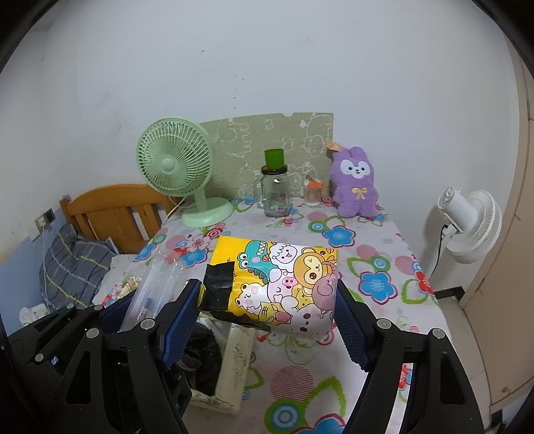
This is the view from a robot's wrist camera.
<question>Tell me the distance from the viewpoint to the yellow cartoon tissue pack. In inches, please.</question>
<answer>4.1 inches</answer>
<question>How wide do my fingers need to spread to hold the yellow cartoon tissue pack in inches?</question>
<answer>1.9 inches</answer>
